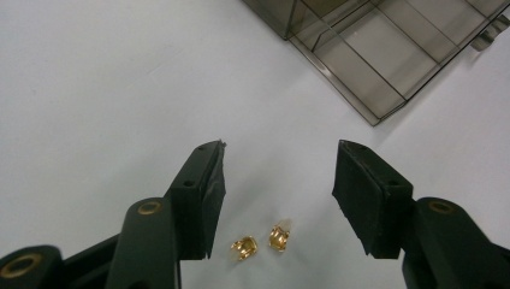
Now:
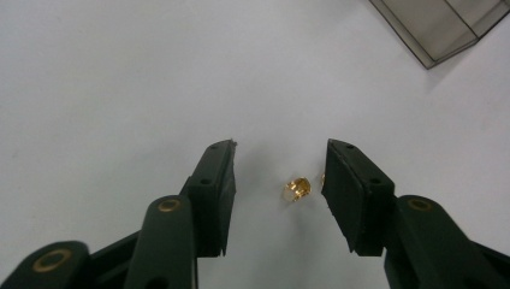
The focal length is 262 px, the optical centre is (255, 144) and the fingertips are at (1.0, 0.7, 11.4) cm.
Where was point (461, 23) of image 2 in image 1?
[392, 90]
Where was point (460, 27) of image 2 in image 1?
[392, 93]
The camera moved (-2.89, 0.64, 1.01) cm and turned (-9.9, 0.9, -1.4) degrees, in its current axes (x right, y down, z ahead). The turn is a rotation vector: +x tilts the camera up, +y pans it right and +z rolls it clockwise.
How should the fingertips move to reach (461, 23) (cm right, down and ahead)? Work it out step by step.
In image 1: (392, 90)
Lens distortion: small
Without the rotation = (392, 90) rotated by (9.9, -0.9, 1.4) degrees = (396, 45)
Disparity in x = 396 - 461 = -65 px
Pixels from centre = 396 - 255 = 141 px
Depth = (focal length · move right - pixels from centre · move ahead) / disparity = (262 · (-2.89) - 141 · 1.01) / (-65) = (-757.18 - 142.41) / (-65) = -899.59 / (-65) = 13.8 cm
Right of the camera ≈ 11.0 cm
Down from the camera ≈ -6.5 cm
From the fingertips = (right, down, depth) - fingertips = (11.0, -6.5, 13.8) - (1.0, 0.7, 11.4) = (10.0, -7.2, 2.4) cm
Is that point where the fingertips would close? no
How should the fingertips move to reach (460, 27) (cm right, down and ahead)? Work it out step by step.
In image 1: (392, 93)
Lens distortion: small
Without the rotation = (392, 93) rotated by (9.9, -0.9, 1.4) degrees = (395, 48)
Disparity in x = 395 - 460 = -65 px
Pixels from centre = 395 - 255 = 140 px
Depth = (focal length · move right - pixels from centre · move ahead) / disparity = (262 · (-2.89) - 140 · 1.01) / (-65) = (-757.18 - 141.4) / (-65) = -898.58 / (-65) = 13.8 cm
Right of the camera ≈ 10.9 cm
Down from the camera ≈ -6.3 cm
From the fingertips = (right, down, depth) - fingertips = (10.9, -6.3, 13.8) - (1.0, 0.7, 11.4) = (9.9, -7.0, 2.4) cm
Is that point where the fingertips would close? no
